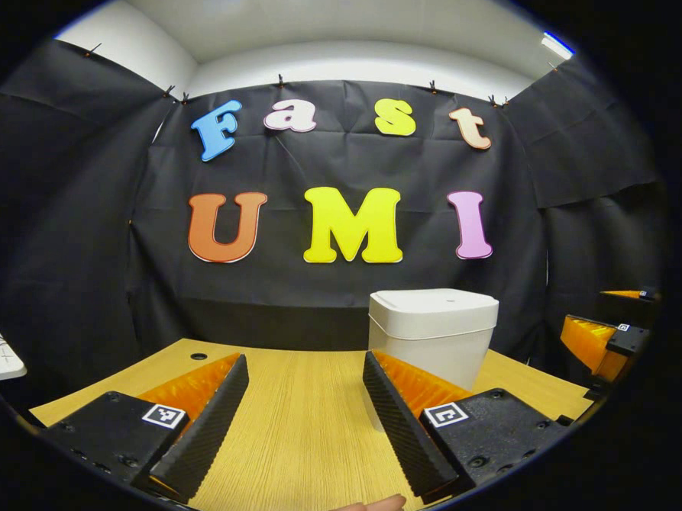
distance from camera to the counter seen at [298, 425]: 33.4 cm
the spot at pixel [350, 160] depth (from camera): 82.1 cm
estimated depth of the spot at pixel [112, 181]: 52.7 cm
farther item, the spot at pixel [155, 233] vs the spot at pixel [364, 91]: the spot at pixel [364, 91]
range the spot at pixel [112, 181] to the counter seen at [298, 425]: 98.9 cm
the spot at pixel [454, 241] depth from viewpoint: 83.4 cm
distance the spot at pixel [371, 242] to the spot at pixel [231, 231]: 46.9 cm
